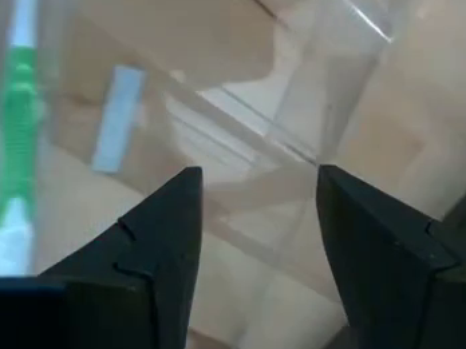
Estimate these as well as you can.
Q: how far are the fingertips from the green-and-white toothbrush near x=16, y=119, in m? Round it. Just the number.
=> 0.08
